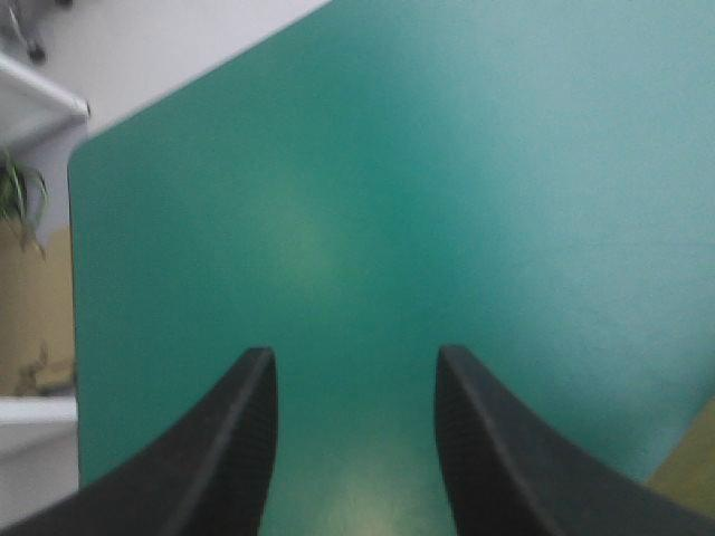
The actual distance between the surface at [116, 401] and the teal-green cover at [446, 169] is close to 36.4 cm.
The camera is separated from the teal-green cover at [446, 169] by 43.2 cm.
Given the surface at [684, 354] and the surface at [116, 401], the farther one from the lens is the surface at [116, 401].
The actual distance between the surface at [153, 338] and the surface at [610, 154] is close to 41.3 cm.
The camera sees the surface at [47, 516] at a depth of 6.2 cm.
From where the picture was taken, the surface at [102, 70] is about 147.5 cm away.
